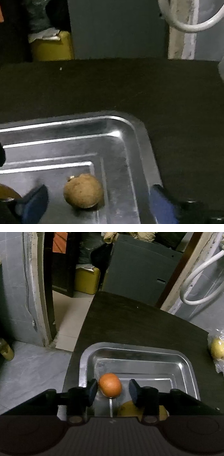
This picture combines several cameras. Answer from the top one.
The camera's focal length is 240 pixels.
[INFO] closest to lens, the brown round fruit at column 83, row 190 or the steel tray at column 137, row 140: brown round fruit
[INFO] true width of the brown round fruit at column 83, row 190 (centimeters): 3.1
